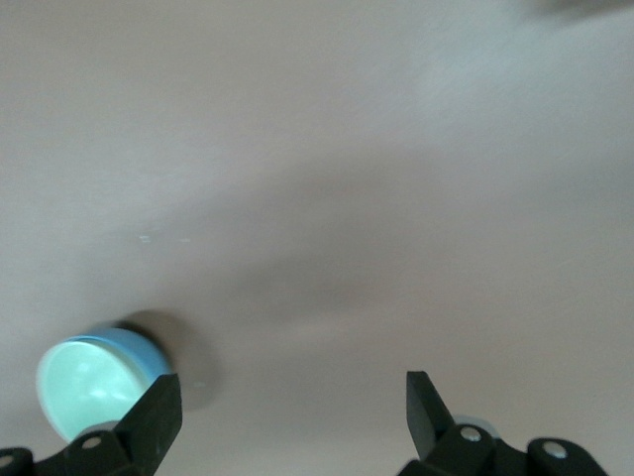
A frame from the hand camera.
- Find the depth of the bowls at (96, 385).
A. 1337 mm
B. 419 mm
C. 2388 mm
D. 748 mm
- B
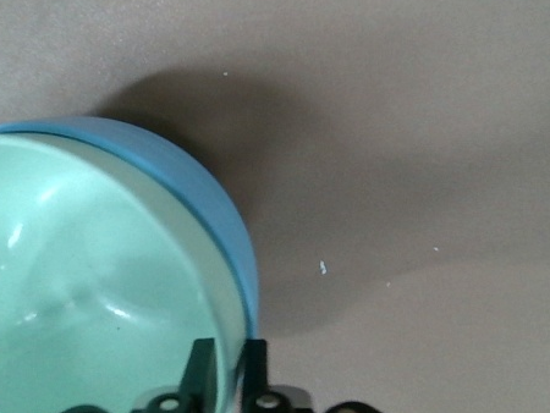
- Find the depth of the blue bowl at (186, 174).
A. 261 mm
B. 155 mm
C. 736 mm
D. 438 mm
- B
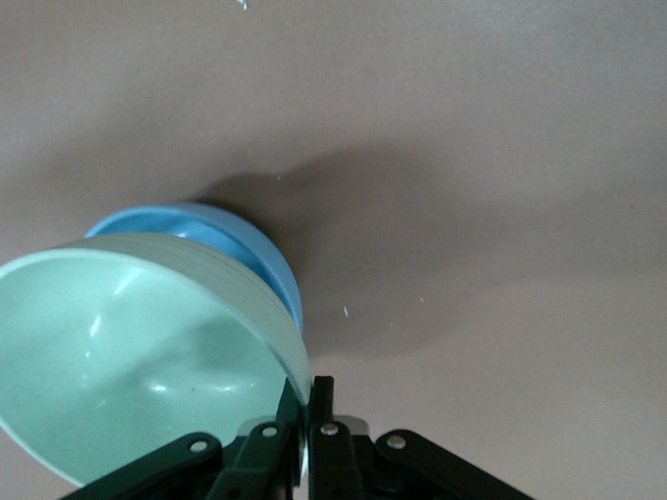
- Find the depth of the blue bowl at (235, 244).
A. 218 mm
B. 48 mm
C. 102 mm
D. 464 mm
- A
